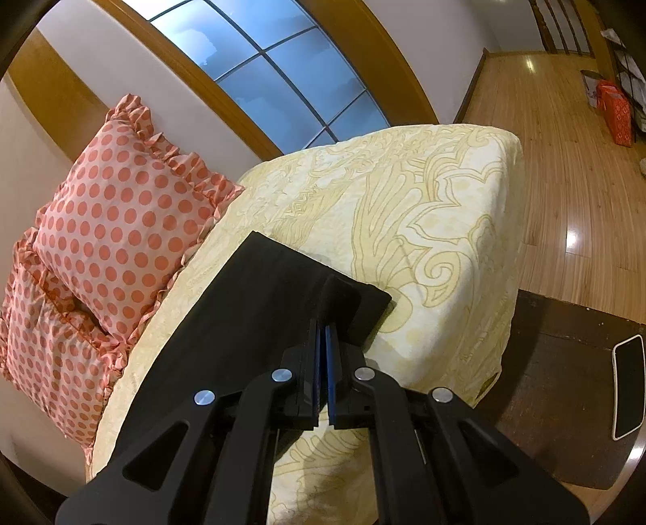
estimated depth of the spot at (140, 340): 14.6 inches
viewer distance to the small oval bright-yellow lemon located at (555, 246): No small oval bright-yellow lemon visible
